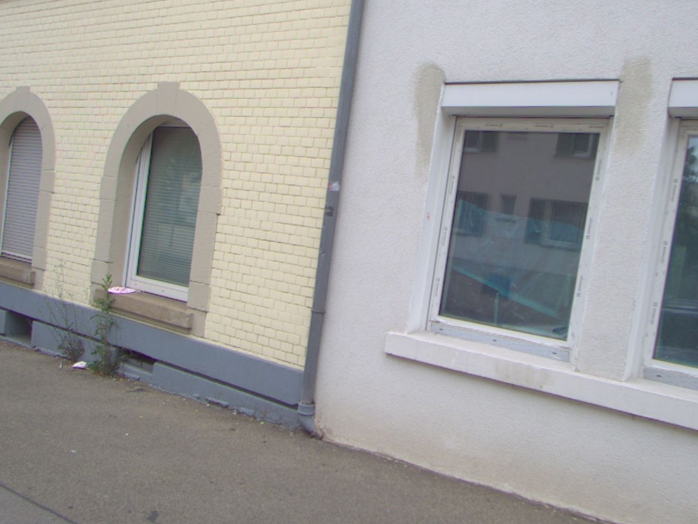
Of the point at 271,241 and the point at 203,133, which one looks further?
the point at 203,133

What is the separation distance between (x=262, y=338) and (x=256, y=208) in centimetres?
107

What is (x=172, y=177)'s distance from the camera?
20.4ft

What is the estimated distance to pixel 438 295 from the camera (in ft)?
14.3

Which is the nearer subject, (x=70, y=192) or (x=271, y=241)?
(x=271, y=241)

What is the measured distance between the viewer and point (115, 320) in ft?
19.8

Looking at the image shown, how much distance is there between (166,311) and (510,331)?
3244 mm

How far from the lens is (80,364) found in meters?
6.33

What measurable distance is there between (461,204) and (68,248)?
4.58 m

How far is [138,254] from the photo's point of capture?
21.2 ft

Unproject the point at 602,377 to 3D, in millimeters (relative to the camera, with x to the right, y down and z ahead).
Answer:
(1536, 669, 3484)

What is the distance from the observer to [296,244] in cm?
492

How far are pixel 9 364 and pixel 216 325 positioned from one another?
250cm

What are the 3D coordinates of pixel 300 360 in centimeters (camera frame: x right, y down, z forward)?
(-39, 77, 481)

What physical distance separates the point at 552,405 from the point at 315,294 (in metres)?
2.03

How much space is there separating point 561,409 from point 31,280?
6.07m

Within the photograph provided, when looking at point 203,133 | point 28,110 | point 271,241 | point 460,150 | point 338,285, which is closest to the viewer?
point 460,150

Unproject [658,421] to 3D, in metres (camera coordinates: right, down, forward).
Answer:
(1.77, 0.87, 3.26)

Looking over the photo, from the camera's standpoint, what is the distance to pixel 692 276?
3.44 meters

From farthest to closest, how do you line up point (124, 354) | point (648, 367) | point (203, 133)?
point (124, 354)
point (203, 133)
point (648, 367)

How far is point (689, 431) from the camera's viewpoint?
3170mm

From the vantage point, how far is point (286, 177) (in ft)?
16.5

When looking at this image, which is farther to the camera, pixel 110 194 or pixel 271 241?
pixel 110 194
